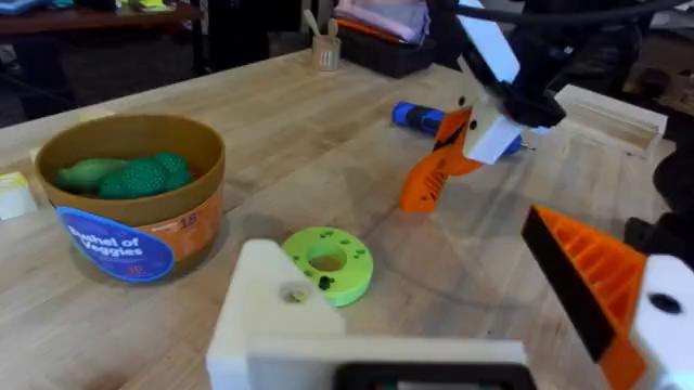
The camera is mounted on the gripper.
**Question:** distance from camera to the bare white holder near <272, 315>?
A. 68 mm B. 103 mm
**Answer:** B

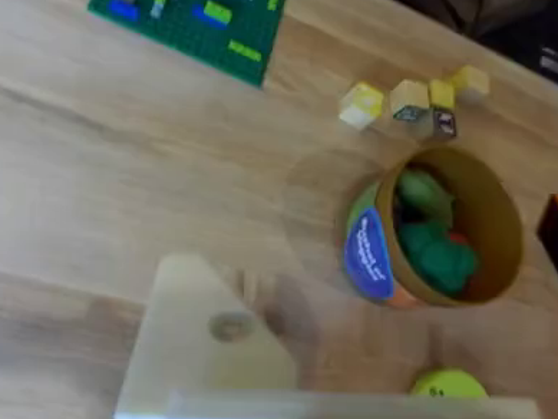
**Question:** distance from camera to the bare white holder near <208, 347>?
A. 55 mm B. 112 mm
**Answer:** B

